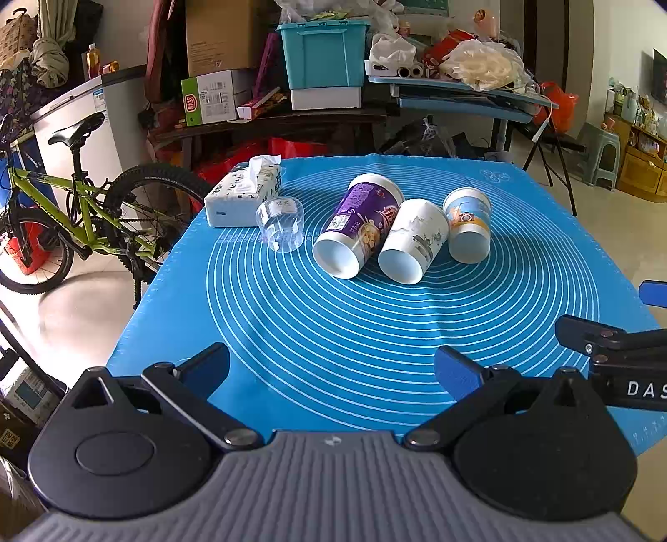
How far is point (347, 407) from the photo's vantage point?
0.733 feet

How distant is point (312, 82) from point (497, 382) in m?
1.161

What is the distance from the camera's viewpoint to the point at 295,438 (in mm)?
61

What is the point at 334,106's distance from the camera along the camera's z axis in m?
1.045

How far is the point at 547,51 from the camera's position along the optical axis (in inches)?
78.89

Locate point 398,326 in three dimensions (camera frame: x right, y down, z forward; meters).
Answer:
(0.061, 0.049, 0.285)

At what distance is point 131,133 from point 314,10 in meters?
0.928

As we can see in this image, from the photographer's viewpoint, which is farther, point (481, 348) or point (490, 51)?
point (490, 51)

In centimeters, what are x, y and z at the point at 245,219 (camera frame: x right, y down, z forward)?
(-12.5, -7.6, 42.4)

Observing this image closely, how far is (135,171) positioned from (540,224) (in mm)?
904

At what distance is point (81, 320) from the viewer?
898 millimetres

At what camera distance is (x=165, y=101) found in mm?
1056

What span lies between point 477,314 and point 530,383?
22.4 cm

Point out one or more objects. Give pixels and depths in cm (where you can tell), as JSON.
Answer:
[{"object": "blue mat", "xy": [375, 334], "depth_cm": 28.0}, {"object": "ink drawing", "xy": [413, 242], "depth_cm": 30.3}, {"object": "clear plastic cup", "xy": [280, 225]}, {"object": "green bicycle", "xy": [47, 204]}, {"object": "teal bin", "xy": [321, 54], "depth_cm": 90.4}, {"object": "blue-and-orange cup", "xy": [468, 225], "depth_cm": 32.7}]

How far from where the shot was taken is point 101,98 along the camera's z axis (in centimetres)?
84.3

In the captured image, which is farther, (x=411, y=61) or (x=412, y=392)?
(x=411, y=61)

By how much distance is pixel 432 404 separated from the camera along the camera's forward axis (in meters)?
0.219

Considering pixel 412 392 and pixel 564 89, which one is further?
pixel 564 89
